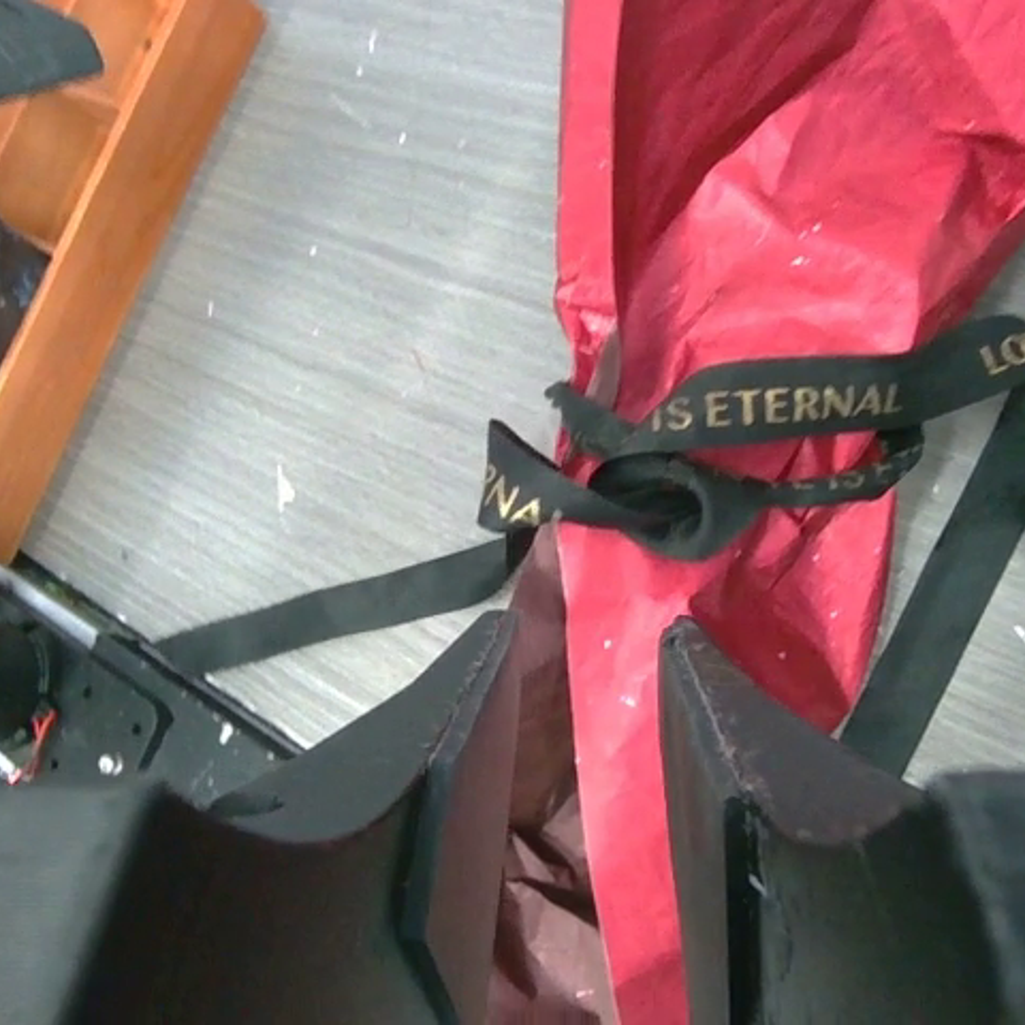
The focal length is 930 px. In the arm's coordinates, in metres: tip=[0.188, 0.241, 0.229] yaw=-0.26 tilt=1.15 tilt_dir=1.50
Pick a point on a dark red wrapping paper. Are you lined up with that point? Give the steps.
Dark red wrapping paper: pixel (823, 150)
Going straight down, the gripper lands at: (814, 700)
Error right in the picture ≈ 0.030 m
Error up in the picture ≈ 0.151 m
Picture right, in the arm's axes = (cos(yaw), sin(yaw)) = (cos(-0.26), sin(-0.26)) = (0.966, -0.257)
Picture up, in the arm's axes = (-sin(yaw), cos(yaw)) = (0.257, 0.966)
Move = error right · picture right + error up · picture up = 0.030 · (0.966, -0.257) + 0.151 · (0.257, 0.966) = (0.068, 0.138) m
Target = tip + move = (0.188, 0.241) + (0.068, 0.138) = (0.256, 0.379) m
Length of the move = √(0.068² + 0.138²) = 0.154 m
Lined up (within 0.02 m)? 0.154 ≥ 0.02, so no
